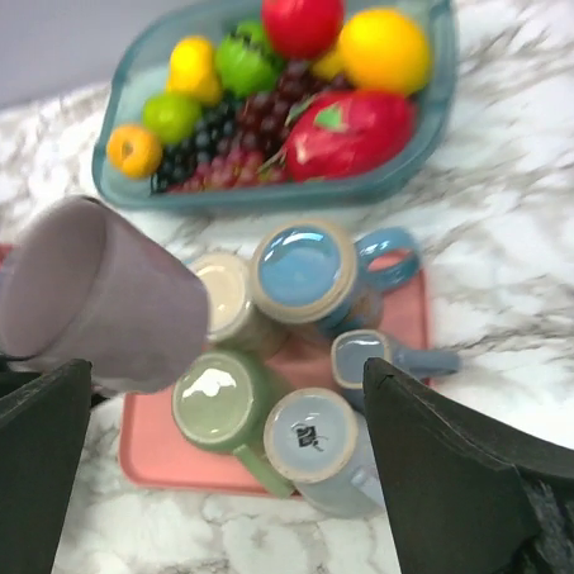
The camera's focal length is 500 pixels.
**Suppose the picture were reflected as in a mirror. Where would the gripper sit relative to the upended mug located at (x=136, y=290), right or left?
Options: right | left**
left

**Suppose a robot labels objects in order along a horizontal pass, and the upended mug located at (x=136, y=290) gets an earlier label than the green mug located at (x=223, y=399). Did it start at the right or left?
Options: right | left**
left

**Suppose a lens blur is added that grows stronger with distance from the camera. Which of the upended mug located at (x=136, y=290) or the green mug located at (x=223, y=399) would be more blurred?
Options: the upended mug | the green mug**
the green mug

